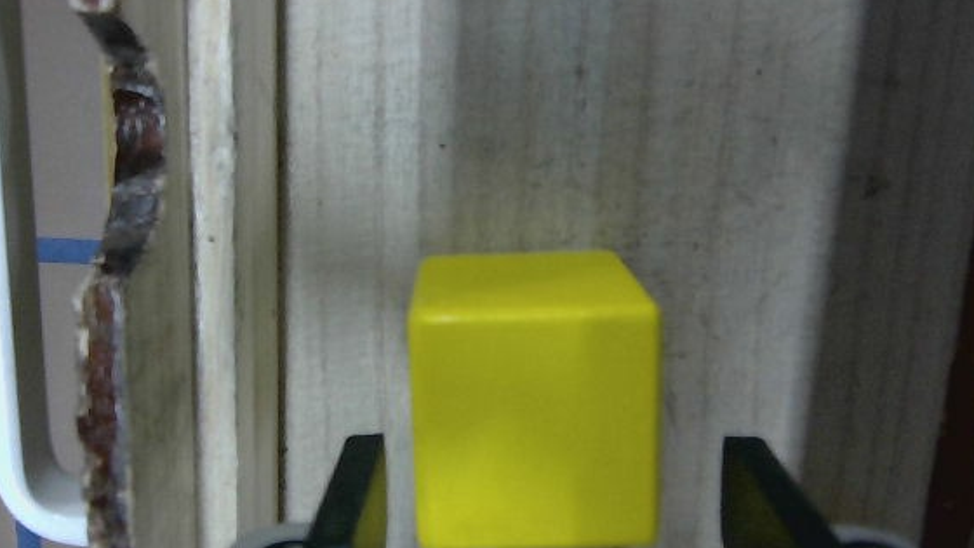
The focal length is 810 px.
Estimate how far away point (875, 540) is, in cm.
10.9
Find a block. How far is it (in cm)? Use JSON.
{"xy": [533, 348], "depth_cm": 15.4}
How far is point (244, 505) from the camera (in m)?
0.174
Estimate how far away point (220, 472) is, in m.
0.165
